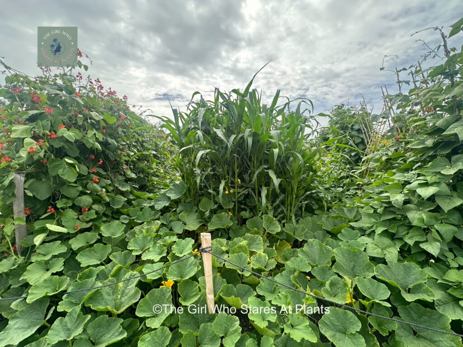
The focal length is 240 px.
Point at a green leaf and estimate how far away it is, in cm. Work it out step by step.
Position in the image: (115, 293)
Edges: (91, 308), (137, 281)
Size in pixels = sqrt((137 - 91)^2 + (308 - 281)^2) = 53 px
Physical size ≈ 26.1 cm
Depth = focal length * physical size / size in pixels = 240 * 26.1 / 53 = 118.2 cm
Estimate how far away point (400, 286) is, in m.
1.15
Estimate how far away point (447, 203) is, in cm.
128.3
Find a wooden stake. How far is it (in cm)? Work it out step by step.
Position in the image: (19, 209)
Edges: (18, 172), (19, 254)
Size in pixels = sqrt((19 - 18)^2 + (254 - 172)^2) = 82 px
Physical size ≈ 52.9 cm
Depth = focal length * physical size / size in pixels = 240 * 52.9 / 82 = 154.8 cm
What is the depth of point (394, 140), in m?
2.24
